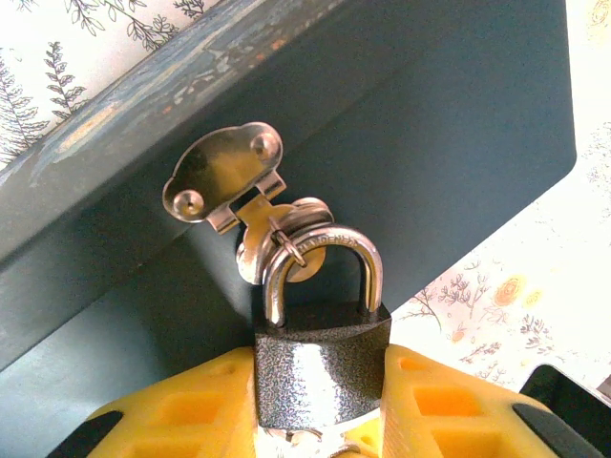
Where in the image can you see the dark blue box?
[449,114]

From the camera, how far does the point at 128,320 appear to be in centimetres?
8.3

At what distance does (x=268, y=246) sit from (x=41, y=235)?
4.3 centimetres

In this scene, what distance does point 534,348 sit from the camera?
16.29 inches

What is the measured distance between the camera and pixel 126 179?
6.4 cm

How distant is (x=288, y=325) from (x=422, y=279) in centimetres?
4.7

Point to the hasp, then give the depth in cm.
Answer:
[223,179], 6.8 cm

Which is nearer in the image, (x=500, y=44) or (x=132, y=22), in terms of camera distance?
(x=500, y=44)

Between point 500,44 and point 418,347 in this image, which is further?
point 418,347

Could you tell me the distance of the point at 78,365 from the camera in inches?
3.19

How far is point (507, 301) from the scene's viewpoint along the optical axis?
35.1 centimetres

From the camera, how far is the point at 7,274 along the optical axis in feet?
0.223

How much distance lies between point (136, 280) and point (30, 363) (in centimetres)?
2.7

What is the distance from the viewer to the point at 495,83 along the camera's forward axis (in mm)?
88

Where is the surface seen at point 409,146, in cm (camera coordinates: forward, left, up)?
(9.1, -2.4, 2.0)

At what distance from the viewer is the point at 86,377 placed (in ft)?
0.272

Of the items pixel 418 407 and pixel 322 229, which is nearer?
pixel 418 407

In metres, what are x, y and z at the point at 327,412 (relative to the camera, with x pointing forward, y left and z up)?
(0.085, -0.004, -0.042)

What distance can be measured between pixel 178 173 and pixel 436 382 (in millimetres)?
63
